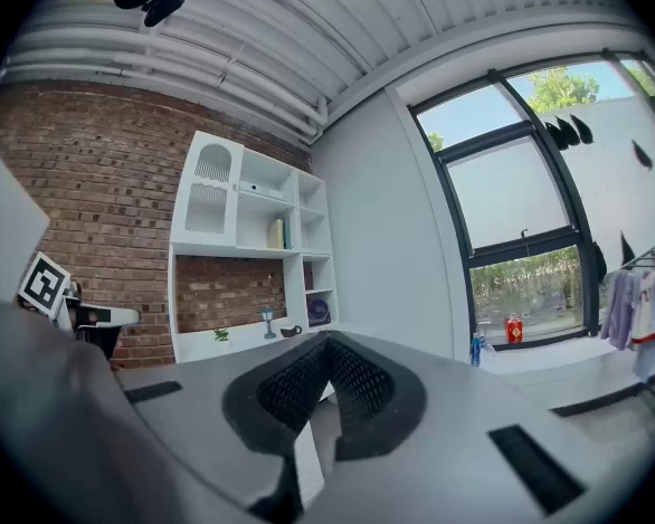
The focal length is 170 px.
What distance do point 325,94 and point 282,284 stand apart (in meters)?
2.077

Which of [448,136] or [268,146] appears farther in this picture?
[268,146]

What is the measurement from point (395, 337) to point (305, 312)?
24.69 inches

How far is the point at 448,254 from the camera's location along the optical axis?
87.3 centimetres

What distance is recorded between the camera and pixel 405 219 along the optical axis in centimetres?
105.7

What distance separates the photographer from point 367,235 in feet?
4.098

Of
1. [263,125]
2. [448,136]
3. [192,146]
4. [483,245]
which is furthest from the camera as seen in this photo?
[263,125]

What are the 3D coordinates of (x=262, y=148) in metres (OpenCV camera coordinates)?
(-0.646, -1.111, 1.389)

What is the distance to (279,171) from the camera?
3.823 ft

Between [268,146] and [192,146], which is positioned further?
[268,146]

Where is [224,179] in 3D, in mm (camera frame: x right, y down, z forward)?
(-588, -461, 803)

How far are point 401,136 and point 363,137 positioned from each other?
38.2 centimetres

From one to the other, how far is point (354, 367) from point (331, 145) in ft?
6.501

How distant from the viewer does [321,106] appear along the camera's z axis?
4.603 ft

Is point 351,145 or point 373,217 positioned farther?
point 351,145

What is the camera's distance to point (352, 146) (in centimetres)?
138.2

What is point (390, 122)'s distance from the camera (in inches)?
44.04

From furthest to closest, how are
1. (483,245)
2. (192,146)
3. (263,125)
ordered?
(263,125) > (483,245) > (192,146)

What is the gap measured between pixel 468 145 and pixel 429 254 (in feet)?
3.272

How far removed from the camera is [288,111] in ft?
4.340

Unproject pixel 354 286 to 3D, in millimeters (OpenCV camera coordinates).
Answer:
(212, 192, 1294)

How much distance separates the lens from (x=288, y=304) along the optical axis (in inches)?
46.41

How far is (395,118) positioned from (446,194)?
77.7 cm
